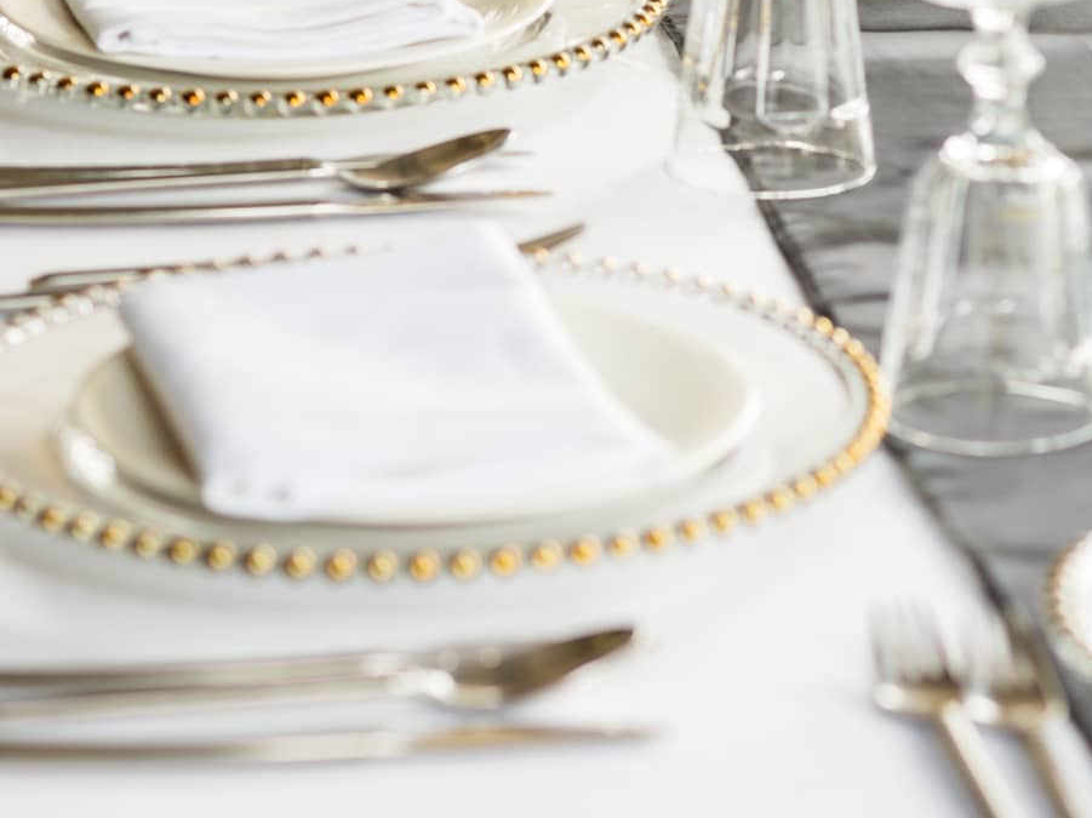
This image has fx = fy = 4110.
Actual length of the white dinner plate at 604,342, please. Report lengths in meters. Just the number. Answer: 0.23
